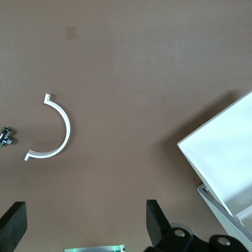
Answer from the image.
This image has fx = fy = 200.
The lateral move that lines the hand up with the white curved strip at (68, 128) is 7.6cm to the left.
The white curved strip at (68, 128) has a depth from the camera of 54.5cm.
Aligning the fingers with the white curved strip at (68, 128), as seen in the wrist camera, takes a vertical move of 2.8cm up.
